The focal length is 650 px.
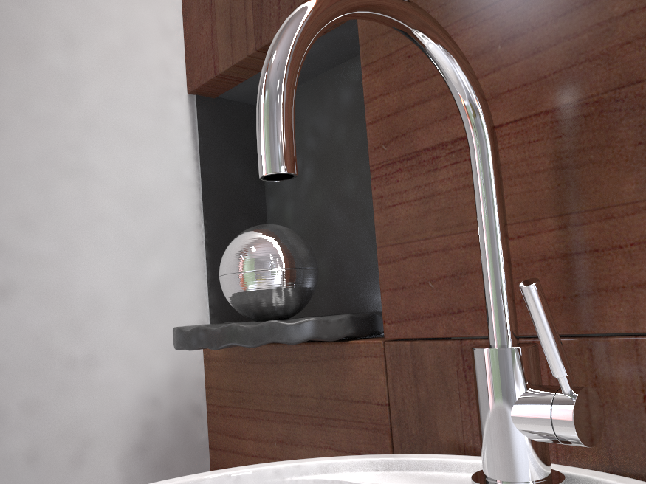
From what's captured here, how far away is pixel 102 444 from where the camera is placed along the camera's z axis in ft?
2.33

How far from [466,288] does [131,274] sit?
16.5 inches

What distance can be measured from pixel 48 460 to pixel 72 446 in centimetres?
3

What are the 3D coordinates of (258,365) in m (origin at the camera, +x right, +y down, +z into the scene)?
(-0.07, 0.14, 0.71)

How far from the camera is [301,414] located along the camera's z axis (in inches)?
25.8

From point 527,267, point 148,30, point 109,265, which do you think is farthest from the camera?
point 148,30

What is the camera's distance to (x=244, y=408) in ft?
2.41

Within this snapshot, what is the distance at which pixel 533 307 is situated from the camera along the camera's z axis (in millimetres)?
365

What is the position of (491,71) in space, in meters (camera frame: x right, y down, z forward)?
(0.12, -0.13, 0.49)

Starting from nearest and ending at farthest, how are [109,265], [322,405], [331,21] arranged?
[331,21]
[322,405]
[109,265]

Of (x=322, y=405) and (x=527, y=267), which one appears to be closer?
(x=527, y=267)

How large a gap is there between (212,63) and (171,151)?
0.39ft

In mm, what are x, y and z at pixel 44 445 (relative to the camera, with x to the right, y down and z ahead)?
(-289, 212, 671)

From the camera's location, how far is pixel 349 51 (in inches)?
29.6

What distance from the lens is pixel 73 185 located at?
2.39 ft

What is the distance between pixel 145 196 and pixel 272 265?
9.3 inches

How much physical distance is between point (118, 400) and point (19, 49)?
0.40m

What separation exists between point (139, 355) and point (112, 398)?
0.06m

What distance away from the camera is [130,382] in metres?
0.74

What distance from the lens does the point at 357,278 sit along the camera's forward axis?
76cm

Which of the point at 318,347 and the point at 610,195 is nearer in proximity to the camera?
the point at 610,195

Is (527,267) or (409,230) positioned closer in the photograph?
(527,267)

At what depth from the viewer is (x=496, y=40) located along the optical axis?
485 mm
